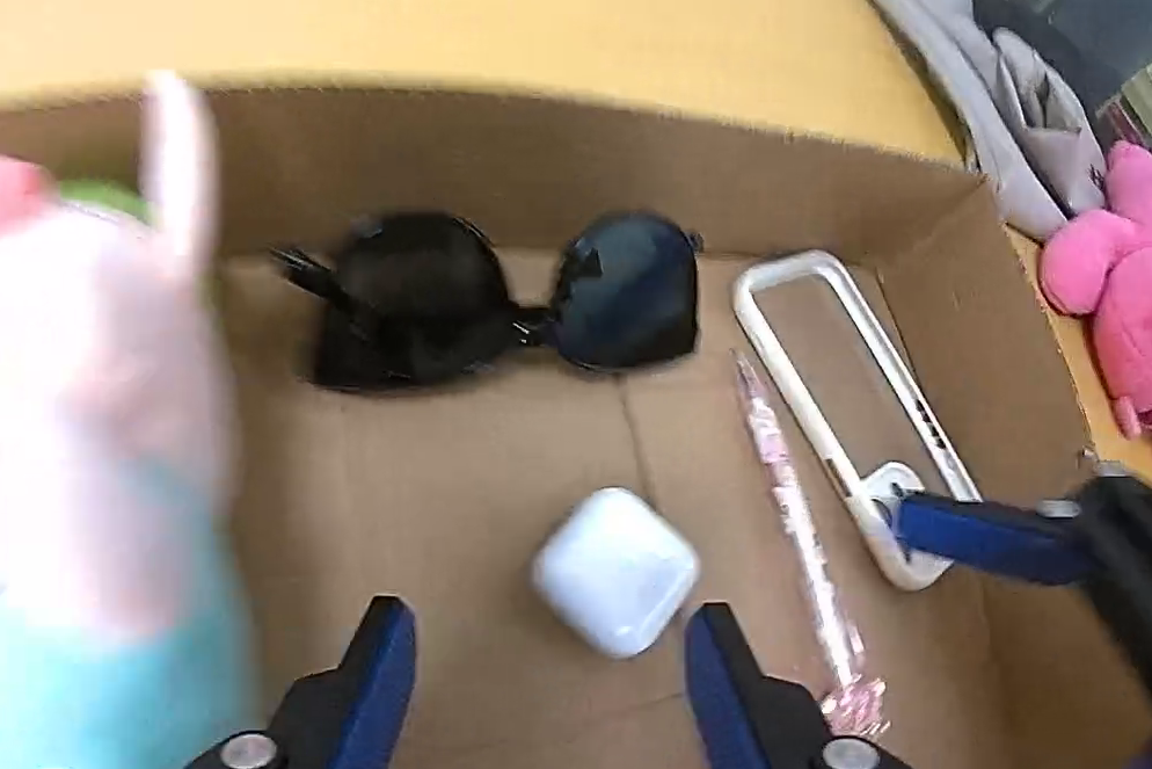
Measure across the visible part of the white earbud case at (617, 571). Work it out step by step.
Real span ≈ 4.5 cm
Edge pixels: (569, 628), (663, 519)
Span in pixels = √((663 − 569)² + (628 − 519)²) = 144 px
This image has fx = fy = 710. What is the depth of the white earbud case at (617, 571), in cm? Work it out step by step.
Distance from the camera = focal length × real span ÷ span in pixels = 710 × 4.5 ÷ 144 = 22.2 cm
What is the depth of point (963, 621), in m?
0.277
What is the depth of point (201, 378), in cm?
14.4
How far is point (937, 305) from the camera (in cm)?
30.4
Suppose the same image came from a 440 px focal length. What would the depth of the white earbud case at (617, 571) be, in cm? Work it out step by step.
Distance from the camera = focal length × real span ÷ span in pixels = 440 × 4.5 ÷ 144 = 13.8 cm
